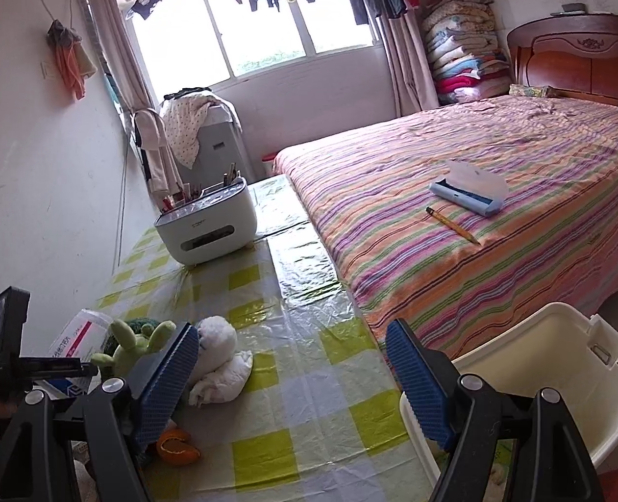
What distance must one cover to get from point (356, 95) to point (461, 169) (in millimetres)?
2529

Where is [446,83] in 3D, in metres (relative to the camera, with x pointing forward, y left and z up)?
(2.250, -1.282, 1.516)

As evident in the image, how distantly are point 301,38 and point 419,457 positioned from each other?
306.5 cm

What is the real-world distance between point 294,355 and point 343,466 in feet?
0.482

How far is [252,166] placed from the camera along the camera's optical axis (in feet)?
8.876

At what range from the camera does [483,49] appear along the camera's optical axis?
1824 millimetres

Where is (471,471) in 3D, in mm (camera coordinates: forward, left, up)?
(46, -36, -48)

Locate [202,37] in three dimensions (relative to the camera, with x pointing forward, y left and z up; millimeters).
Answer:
(2134, 949, 1956)

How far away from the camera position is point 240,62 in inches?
92.20

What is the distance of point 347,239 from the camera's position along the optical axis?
1.793 ft

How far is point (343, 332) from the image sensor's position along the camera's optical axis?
1.091 feet

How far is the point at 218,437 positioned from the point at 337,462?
0.120m

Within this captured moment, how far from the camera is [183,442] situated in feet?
0.735

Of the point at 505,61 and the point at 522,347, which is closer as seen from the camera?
the point at 522,347

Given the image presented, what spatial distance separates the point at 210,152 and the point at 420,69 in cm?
205.1

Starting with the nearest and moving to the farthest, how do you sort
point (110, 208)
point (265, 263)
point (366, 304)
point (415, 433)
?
point (415, 433)
point (366, 304)
point (265, 263)
point (110, 208)

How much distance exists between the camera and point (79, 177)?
36.43 inches

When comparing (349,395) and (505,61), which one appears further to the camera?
(505,61)

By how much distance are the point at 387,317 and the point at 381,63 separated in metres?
2.948

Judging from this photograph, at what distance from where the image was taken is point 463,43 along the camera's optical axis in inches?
71.97

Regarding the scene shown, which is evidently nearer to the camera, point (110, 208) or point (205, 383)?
point (205, 383)

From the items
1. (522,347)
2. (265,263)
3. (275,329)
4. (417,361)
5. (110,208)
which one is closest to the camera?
(417,361)

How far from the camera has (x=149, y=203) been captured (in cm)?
157.7
